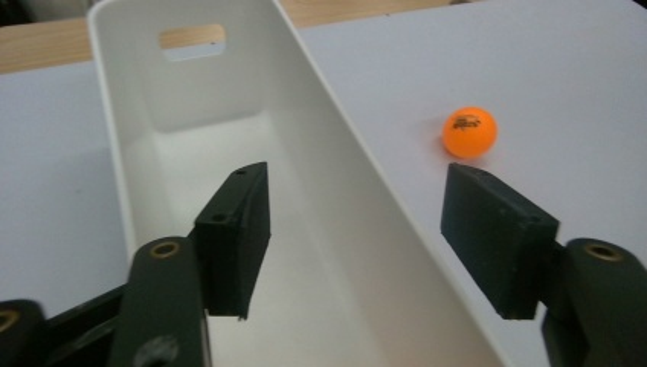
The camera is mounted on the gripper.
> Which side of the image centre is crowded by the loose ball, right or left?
right
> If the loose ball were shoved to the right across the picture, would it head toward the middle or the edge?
the edge
